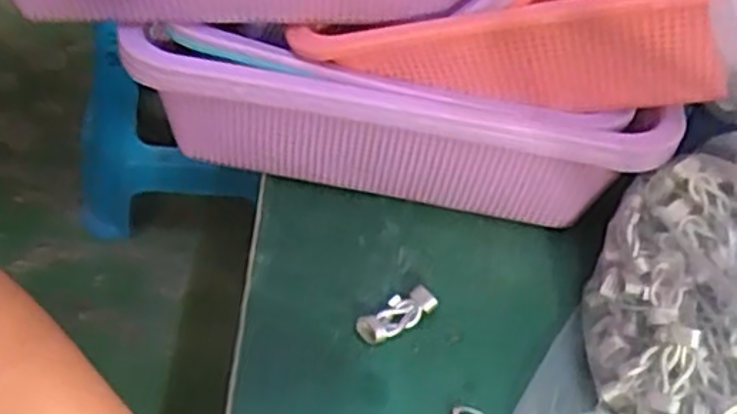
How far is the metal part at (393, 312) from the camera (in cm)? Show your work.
Endpoints: (361, 339), (432, 293)
True size ≈ 4.4 cm
Size in pixels = √((432 - 361)² + (339 - 293)²) = 85 px
Focal length ≈ 820 px
Depth = focal length × true size / size in pixels = 820 × 4.4 / 85 = 42.4 cm
